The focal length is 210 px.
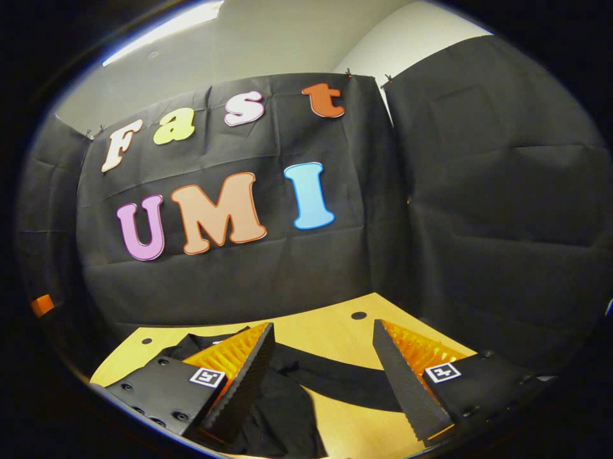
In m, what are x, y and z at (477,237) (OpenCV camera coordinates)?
(0.747, 0.016, 0.702)

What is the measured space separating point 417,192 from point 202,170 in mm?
1080

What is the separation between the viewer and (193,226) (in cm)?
80.1

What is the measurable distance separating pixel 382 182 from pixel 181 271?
109.4cm

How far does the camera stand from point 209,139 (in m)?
0.860

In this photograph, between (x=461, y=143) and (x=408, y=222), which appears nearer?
(x=461, y=143)

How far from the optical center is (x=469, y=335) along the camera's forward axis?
0.670 m

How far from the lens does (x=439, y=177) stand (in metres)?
0.885

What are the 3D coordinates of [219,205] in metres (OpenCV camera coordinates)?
(-0.372, -0.124, 0.848)

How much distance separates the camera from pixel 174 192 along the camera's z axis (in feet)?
2.568

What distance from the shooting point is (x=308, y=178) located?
3.187 feet

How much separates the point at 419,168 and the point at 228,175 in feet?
3.166

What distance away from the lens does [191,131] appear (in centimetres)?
83.3

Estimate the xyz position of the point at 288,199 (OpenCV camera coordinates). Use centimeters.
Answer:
(-8.2, -15.8, 94.9)

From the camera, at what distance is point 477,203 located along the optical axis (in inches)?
27.42

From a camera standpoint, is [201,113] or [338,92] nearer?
[201,113]

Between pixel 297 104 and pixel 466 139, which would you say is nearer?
pixel 466 139

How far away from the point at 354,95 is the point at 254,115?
2.224 feet

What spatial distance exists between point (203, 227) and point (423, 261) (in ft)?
3.601

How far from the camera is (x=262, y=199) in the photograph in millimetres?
918

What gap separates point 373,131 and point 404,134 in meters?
0.200
